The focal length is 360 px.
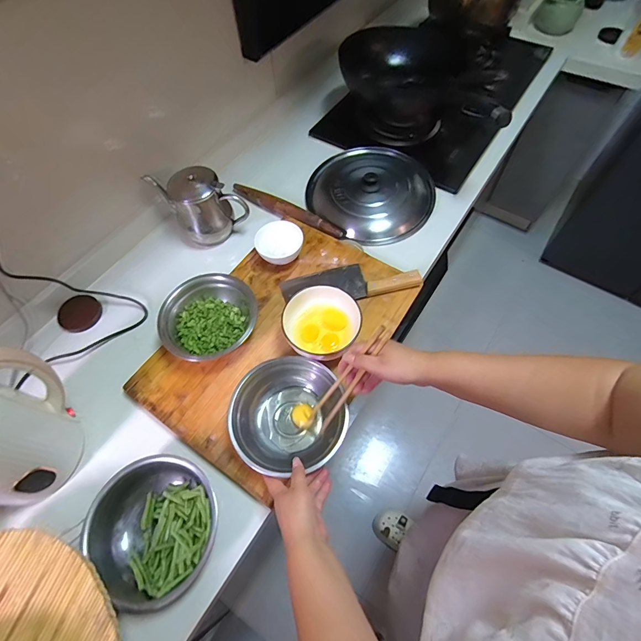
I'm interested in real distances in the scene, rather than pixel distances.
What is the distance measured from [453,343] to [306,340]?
1581 millimetres

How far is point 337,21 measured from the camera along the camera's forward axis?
115.0 centimetres

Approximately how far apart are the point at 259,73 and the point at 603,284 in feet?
5.573

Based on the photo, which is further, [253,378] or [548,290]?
[548,290]

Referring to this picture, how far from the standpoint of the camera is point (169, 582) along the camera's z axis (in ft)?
1.593

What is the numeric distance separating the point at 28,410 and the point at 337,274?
55.4 cm

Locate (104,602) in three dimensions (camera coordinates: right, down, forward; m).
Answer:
(-0.262, 0.341, 0.440)

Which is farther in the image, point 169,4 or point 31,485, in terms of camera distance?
point 169,4

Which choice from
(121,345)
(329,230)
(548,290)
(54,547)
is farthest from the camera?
(548,290)

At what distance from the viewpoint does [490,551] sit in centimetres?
29.5

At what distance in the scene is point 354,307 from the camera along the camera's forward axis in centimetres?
64.1

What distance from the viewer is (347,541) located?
49.04 inches

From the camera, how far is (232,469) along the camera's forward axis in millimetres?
582

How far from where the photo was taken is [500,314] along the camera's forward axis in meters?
1.913

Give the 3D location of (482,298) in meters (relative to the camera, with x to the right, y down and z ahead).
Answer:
(0.848, -0.114, 1.901)

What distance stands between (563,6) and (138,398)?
1693 millimetres

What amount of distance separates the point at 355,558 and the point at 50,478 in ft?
3.369

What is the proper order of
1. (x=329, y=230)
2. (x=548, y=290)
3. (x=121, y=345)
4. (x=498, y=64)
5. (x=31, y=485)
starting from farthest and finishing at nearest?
(x=548, y=290) → (x=498, y=64) → (x=329, y=230) → (x=121, y=345) → (x=31, y=485)

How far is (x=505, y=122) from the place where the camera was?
0.699m

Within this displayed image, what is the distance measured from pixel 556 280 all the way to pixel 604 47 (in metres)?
0.912

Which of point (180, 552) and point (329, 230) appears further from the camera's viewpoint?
point (329, 230)

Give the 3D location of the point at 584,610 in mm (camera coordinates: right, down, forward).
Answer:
(159, 174, 218)

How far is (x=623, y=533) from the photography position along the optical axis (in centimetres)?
22.3
